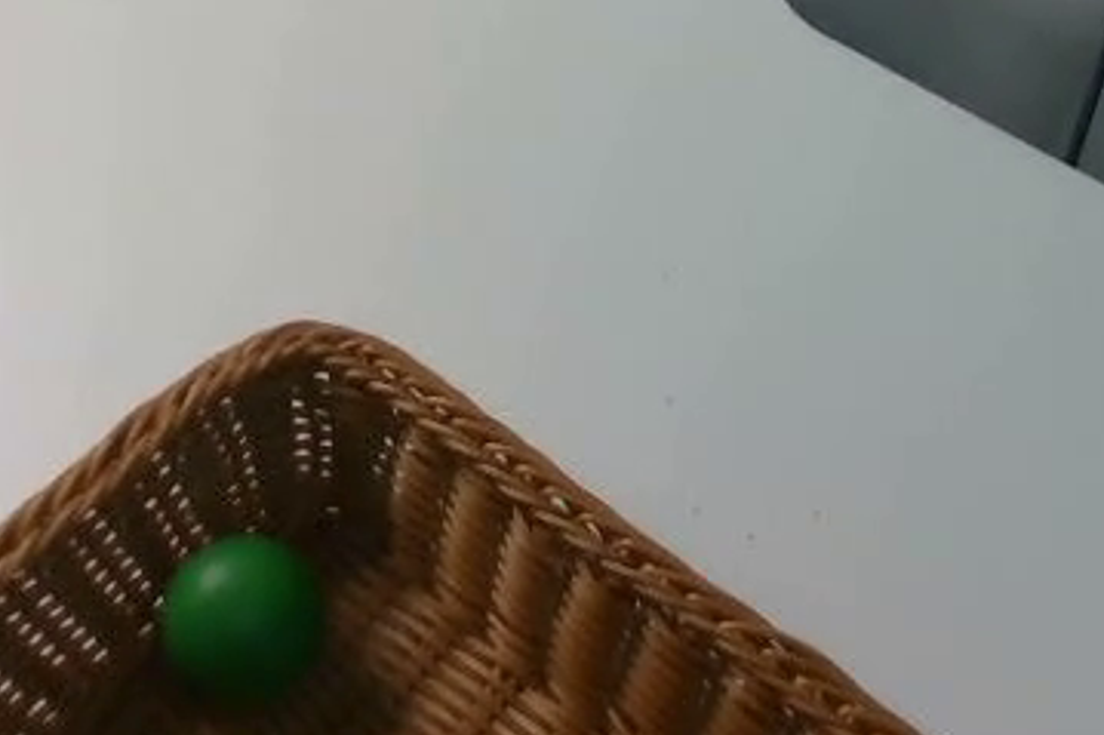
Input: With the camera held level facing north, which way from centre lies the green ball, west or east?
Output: west
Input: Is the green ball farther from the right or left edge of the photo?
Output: right
